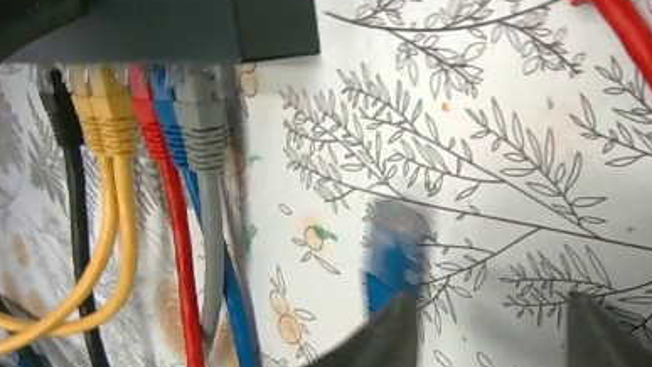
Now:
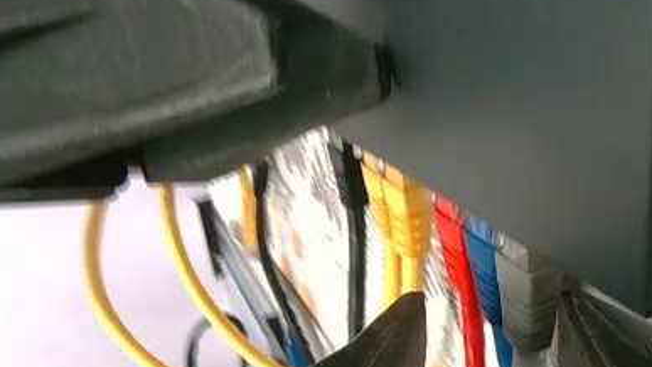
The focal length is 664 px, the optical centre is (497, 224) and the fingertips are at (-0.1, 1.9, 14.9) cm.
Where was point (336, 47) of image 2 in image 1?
out of view
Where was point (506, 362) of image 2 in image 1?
[196, 194]
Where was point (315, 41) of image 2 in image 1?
out of view
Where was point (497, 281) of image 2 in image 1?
[178, 125]
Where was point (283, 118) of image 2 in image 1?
[1, 29]
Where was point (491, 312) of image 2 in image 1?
[179, 157]
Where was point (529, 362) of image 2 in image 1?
[210, 180]
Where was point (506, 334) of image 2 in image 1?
[191, 166]
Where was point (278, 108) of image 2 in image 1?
out of view
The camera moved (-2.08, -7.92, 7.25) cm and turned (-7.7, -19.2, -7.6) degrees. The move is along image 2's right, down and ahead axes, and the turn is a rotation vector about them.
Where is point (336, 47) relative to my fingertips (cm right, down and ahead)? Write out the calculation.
Same point in image 1: out of view, so can't triangulate
Depth by eye: about 14.3 cm
Right of the camera = (x - centre x) * depth / focal length = (336 - 497) * 14.3 / 664 = -3.5 cm
Down from the camera = (y - centre y) * depth / focal length = (47 - 224) * 14.3 / 664 = -3.8 cm
From the fingertips = (right, down, depth) - fingertips = (-3.5, -3.8, 14.3) - (-0.1, 1.9, 14.9) = (-3.4, -5.7, -0.6) cm
Between the fingers? no
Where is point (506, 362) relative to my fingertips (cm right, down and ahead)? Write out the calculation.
Same point in image 1: (196, 194)
Lens distortion: small
Without the rotation = (196, 194) rotated by (7.7, 19.2, 7.6) degrees = (445, 86)
Parallax in y = 86 - 362 = -276 px
Pixels from centre = 86 - 224 = -138 px
Depth = (focal length * move down - pixels from centre * move ahead) / parallax = (664 * (-7.92) - (-138) * 7.25) / (-276) = (-5258.88 - (-1000.5)) / (-276) = -4258.38 / (-276) = 15.4 cm
Right of the camera = (x - centre x) * depth / focal length = (506 - 497) * 15.4 / 664 = 0.2 cm
Down from the camera = (y - centre y) * depth / focal length = (362 - 224) * 15.4 / 664 = 3.2 cm
From the fingertips = (right, down, depth) - fingertips = (0.2, 3.2, 15.4) - (-0.1, 1.9, 14.9) = (0.3, 1.3, 0.5) cm
Between the fingers? maybe
